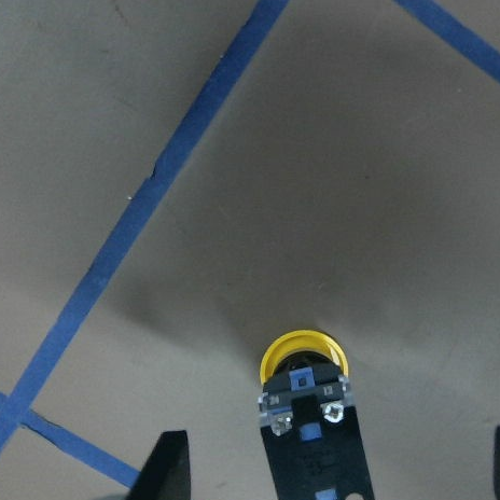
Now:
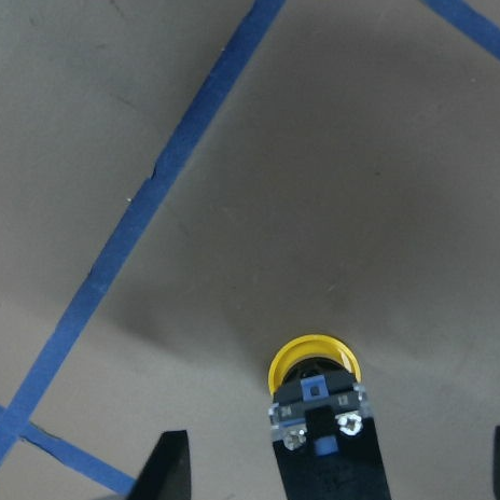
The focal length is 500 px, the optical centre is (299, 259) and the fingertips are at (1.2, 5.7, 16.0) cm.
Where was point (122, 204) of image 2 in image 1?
[122, 202]
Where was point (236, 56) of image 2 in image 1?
[234, 63]
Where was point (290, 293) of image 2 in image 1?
[282, 290]
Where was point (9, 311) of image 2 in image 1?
[13, 303]
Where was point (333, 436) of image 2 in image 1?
[318, 423]
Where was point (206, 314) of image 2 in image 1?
[202, 308]
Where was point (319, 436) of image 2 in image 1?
[304, 423]
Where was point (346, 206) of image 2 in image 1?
[338, 208]
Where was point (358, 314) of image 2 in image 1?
[347, 311]
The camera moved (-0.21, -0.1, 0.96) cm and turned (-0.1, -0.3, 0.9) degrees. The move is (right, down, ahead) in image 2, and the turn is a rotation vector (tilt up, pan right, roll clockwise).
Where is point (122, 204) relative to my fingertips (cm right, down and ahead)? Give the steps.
In image 1: (122, 202)
Lens distortion: small
With the camera's turn undone = (122, 202) rotated by (0.1, 0.3, -0.9) degrees = (124, 204)
Shift in x = 124 - 122 = 2 px, too small to triangulate
Estimated depth ≈ 20.0 cm
Right of the camera = (x - centre x) · depth / focal length = (122 - 299) · 20.0 / 500 = -7.1 cm
Down from the camera = (y - centre y) · depth / focal length = (204 - 259) · 20.0 / 500 = -2.2 cm
From the fingertips = (right, down, depth) - fingertips = (-7.1, -2.2, 20.0) - (1.2, 5.7, 16.0) = (-8.3, -7.9, 4.0) cm
Between the fingers? no
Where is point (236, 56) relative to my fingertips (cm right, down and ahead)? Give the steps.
In image 1: (234, 63)
Lens distortion: small
With the camera's turn undone = (234, 63) rotated by (0.1, 0.3, -0.9) degrees = (234, 63)
Shift in y = 63 - 56 = 7 px, too small to triangulate
Estimated depth ≈ 19.4 cm
Right of the camera = (x - centre x) · depth / focal length = (236 - 299) · 19.4 / 500 = -2.4 cm
Down from the camera = (y - centre y) · depth / focal length = (56 - 259) · 19.4 / 500 = -7.9 cm
From the fingertips = (right, down, depth) - fingertips = (-2.4, -7.9, 19.4) - (1.2, 5.7, 16.0) = (-3.6, -13.6, 3.4) cm
Between the fingers? no
